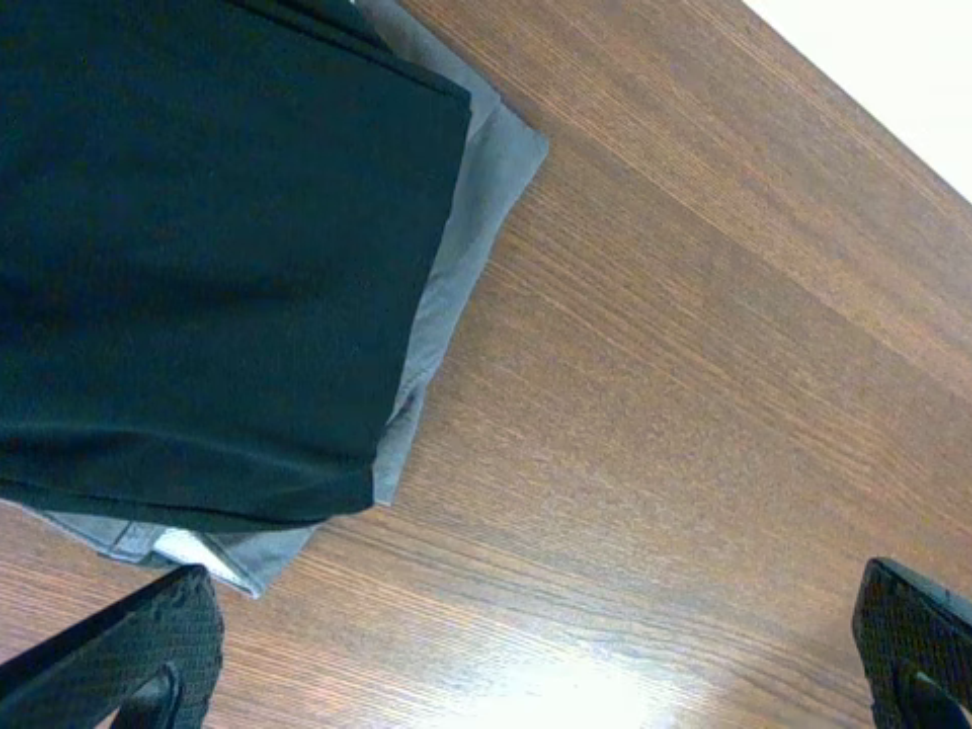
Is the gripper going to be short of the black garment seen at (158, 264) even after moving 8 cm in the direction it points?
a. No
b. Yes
b. Yes
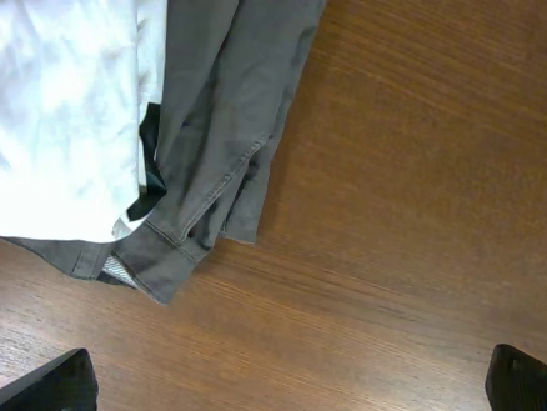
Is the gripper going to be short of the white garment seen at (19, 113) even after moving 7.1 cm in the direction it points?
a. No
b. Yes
b. Yes
